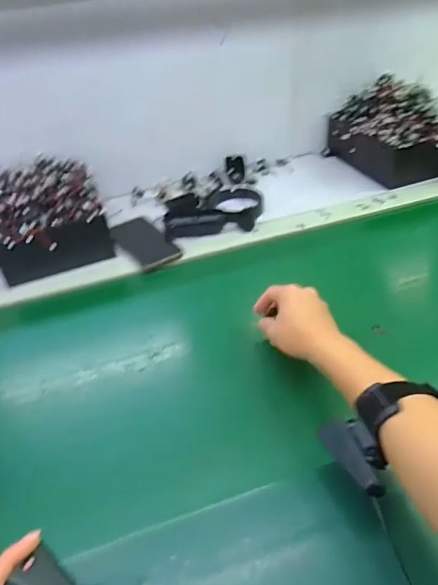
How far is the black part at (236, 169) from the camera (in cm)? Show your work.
Opposite edges: (235, 155), (235, 184)
Actual size ≈ 6.1 cm
Size in pixels = 184 − 155 = 29 px
Focal length ≈ 450 px
Depth = focal length × actual size ÷ size in pixels = 450 × 6.1 ÷ 29 = 94.7 cm
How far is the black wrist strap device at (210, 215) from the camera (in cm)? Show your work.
Opposite edges: (163, 218), (263, 207)
Actual size ≈ 18.4 cm
Size in pixels = √((263 − 163)² + (218 − 207)²) = 101 px
Depth = focal length × actual size ÷ size in pixels = 450 × 18.4 ÷ 101 = 82.0 cm
